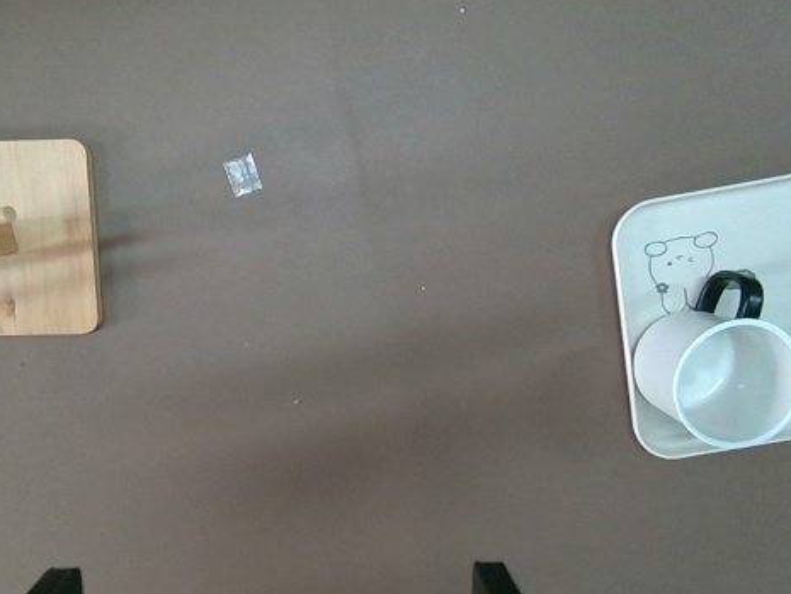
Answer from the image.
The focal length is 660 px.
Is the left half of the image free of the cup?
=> Yes.
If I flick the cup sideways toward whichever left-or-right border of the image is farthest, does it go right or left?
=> Left.
